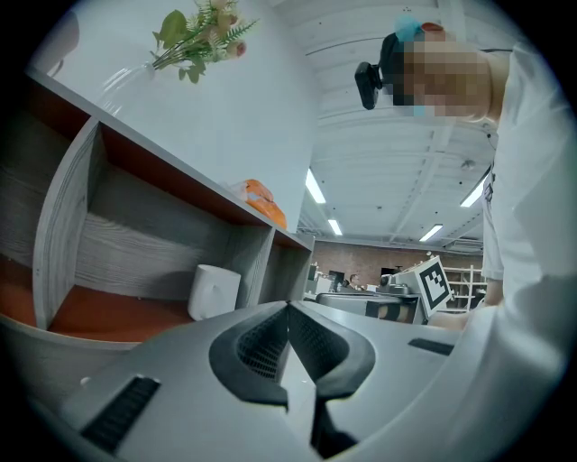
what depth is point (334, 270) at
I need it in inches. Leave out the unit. 172.6
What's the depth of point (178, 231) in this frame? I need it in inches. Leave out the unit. 9.1
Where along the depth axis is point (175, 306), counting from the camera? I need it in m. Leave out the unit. 0.198
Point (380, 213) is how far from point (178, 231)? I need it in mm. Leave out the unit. 3702
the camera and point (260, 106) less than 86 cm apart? Yep.
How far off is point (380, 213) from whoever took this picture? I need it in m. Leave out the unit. 2.958
